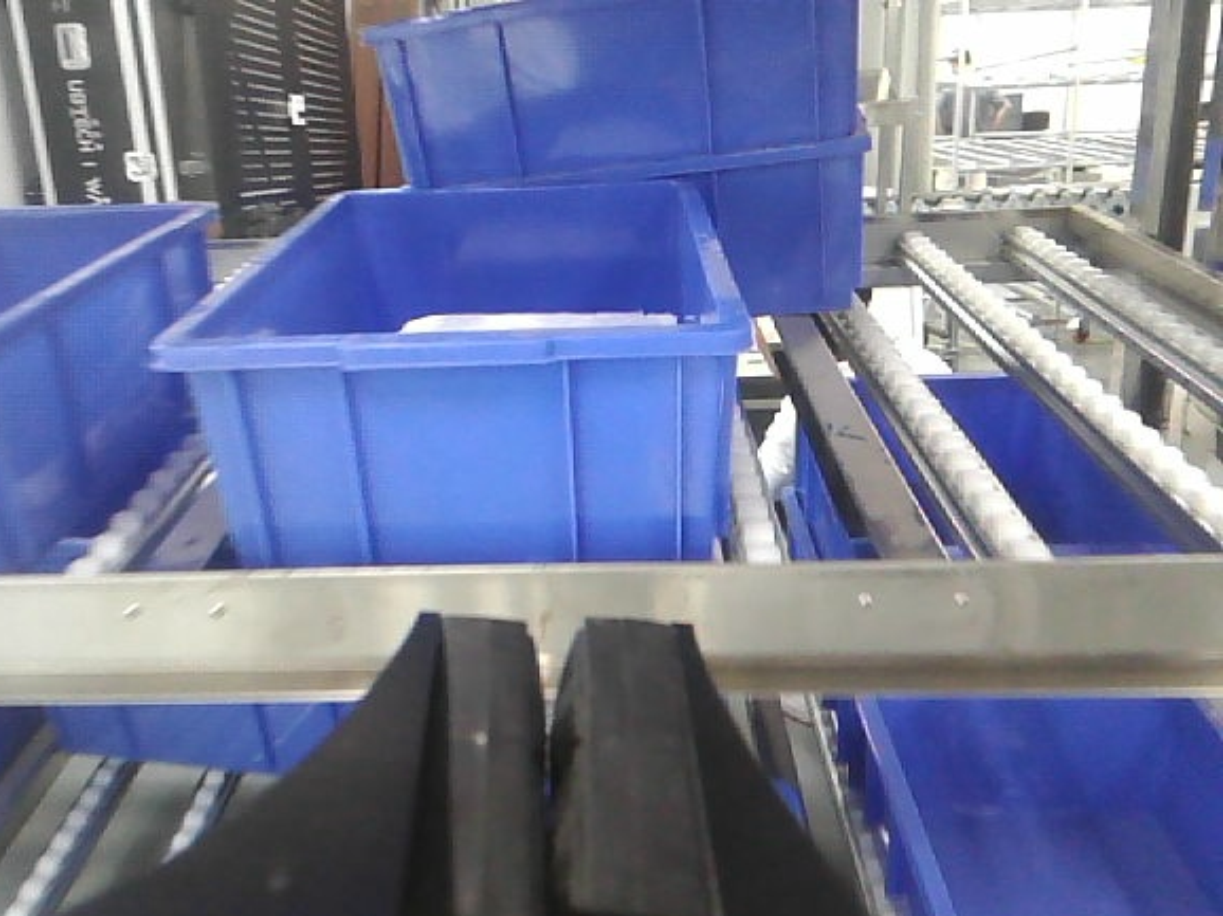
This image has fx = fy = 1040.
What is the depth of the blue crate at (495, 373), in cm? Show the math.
Real span ≈ 32.6 cm
Opposite edges: (191, 378), (733, 370)
Apparent span = sqrt((733 - 191)^2 + (378 - 370)^2) = 542 px
Depth = focal length * real span / apparent span = 1040 * 32.6 / 542 = 62.6 cm
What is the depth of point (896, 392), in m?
0.965
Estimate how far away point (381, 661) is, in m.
0.631
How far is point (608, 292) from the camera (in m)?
1.067
